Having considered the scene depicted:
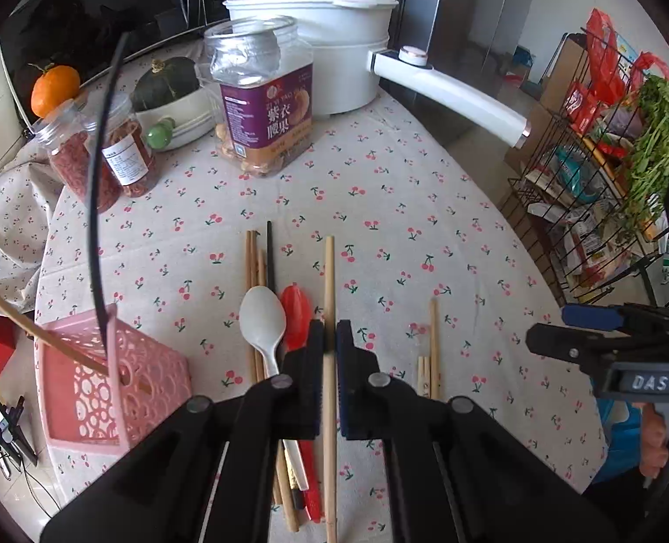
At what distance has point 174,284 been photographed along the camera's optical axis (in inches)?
8.31

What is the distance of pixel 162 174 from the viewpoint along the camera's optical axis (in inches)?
10.57

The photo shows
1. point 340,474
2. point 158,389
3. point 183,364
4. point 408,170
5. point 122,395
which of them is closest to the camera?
point 122,395

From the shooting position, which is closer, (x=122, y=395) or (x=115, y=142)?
(x=122, y=395)

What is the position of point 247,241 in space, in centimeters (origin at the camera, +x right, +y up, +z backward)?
(-7.8, 2.6, -23.2)

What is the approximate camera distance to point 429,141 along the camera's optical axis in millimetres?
325

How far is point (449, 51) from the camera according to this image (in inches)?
14.33

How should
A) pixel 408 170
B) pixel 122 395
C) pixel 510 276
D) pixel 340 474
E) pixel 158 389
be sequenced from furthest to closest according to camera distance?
pixel 408 170 > pixel 510 276 > pixel 340 474 > pixel 158 389 > pixel 122 395

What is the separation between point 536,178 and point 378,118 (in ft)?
1.079

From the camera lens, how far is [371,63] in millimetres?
255

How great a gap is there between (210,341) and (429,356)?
17.5 cm

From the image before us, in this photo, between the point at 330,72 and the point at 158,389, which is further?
the point at 330,72

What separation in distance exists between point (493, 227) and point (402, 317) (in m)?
0.159

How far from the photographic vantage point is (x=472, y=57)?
44.1 centimetres

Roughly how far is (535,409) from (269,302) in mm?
256

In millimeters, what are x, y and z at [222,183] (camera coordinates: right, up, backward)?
(-122, 95, -266)

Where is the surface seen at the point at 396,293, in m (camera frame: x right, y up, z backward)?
(0.052, -0.018, -0.224)

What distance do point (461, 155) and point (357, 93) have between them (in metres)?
0.661

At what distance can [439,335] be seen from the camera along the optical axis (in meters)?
0.208

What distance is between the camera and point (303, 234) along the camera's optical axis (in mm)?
245

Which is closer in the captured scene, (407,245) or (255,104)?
(255,104)

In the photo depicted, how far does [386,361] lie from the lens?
19.6 centimetres
